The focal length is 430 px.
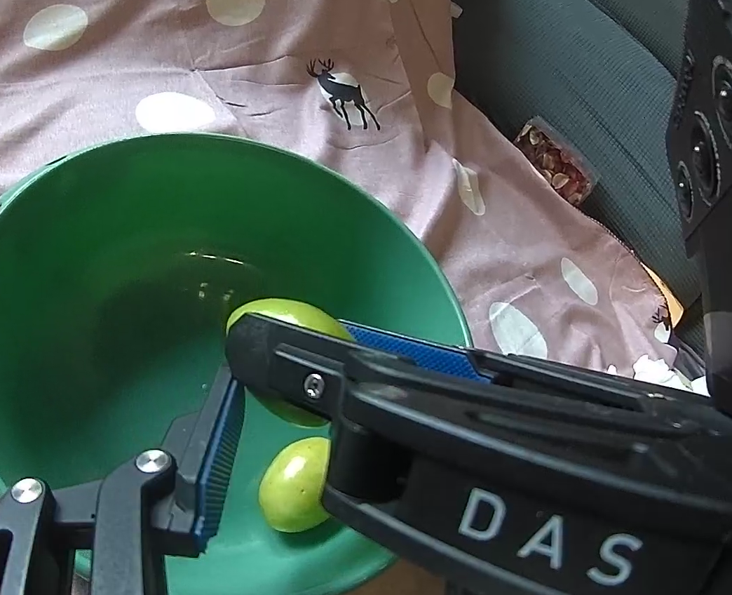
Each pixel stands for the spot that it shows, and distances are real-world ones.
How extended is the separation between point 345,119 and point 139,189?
284 millimetres

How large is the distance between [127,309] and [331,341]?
152mm

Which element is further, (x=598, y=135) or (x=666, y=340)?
(x=598, y=135)

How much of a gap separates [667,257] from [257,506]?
1.969 ft

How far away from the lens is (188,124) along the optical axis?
0.996ft

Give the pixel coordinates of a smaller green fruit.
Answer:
[294, 485]

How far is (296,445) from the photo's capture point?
0.174m

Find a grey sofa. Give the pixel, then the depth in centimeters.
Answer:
(592, 25), 54.1 centimeters

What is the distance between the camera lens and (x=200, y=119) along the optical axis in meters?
0.312

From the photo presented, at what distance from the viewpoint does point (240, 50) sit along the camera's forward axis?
0.383 meters

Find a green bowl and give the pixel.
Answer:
[31, 271]

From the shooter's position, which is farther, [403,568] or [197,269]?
[197,269]

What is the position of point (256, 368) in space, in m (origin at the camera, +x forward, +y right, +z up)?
(0.104, -0.027, -0.018)

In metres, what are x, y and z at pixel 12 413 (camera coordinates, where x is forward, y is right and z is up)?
(0.113, -0.125, -0.045)

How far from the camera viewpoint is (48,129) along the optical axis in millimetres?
239

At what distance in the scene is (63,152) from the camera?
0.236 meters

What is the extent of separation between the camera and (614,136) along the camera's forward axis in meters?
0.518

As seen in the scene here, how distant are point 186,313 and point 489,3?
0.673 metres

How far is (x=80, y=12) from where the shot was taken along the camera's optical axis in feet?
0.936

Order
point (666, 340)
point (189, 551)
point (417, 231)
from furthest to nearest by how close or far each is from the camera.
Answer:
point (666, 340), point (417, 231), point (189, 551)
